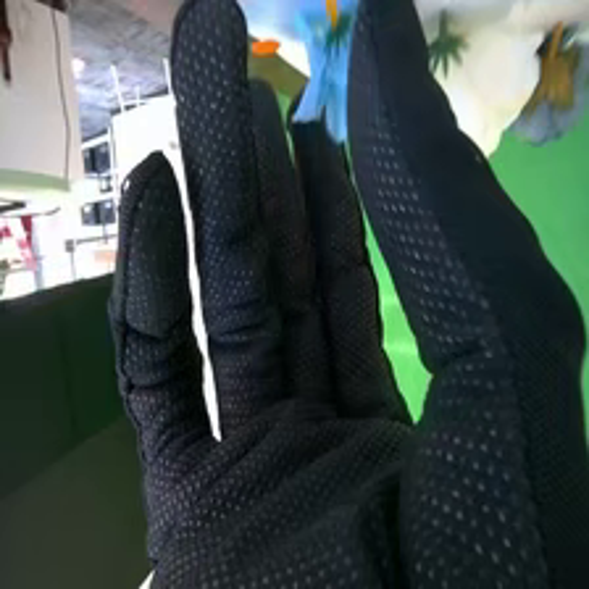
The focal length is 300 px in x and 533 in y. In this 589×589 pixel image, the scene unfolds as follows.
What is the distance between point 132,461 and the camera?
613 millimetres

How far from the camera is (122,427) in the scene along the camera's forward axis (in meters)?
0.599

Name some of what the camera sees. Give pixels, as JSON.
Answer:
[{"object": "white bloom", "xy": [493, 72]}]

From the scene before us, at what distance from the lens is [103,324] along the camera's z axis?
583mm

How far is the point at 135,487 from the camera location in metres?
0.613
